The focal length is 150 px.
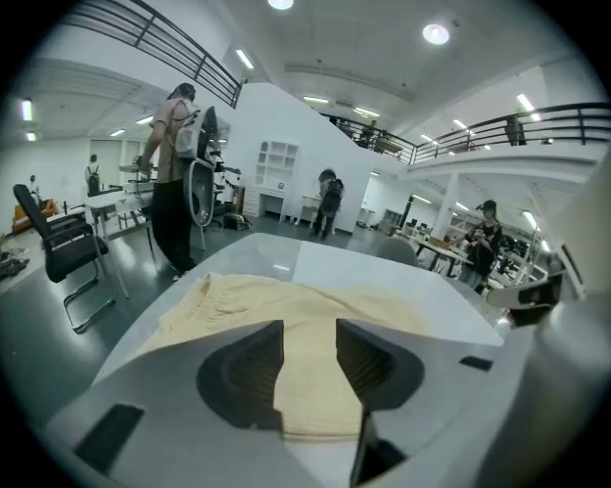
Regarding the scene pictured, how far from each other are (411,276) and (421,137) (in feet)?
29.568

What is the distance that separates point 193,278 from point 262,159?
393.5cm

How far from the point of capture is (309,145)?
3.302 m

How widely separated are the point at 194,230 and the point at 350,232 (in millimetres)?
3578

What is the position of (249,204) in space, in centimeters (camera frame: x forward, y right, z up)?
(342.6, -136.7, 95.4)

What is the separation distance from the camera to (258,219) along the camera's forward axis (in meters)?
3.345

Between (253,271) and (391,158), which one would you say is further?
(391,158)

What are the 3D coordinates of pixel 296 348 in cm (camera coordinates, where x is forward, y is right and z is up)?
(18.6, -1.4, -15.1)

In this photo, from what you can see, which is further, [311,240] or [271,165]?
[271,165]

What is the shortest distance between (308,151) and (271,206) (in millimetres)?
1763

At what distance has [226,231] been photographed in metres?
2.348

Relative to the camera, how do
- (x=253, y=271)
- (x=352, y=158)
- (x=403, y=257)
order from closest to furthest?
1. (x=253, y=271)
2. (x=403, y=257)
3. (x=352, y=158)

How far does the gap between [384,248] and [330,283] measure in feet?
2.092

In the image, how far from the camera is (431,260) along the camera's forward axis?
299.2 cm

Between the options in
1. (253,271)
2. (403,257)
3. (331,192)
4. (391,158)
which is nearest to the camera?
(253,271)

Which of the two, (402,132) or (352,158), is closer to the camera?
(352,158)

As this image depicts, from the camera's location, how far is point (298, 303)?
27.0 cm

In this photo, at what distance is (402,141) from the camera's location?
4.183 m

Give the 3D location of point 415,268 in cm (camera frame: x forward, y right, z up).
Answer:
(60.6, 52.7, -11.6)

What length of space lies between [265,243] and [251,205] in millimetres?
3286

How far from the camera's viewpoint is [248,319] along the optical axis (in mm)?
215

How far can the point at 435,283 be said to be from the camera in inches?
19.71

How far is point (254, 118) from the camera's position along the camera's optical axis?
313.7 cm
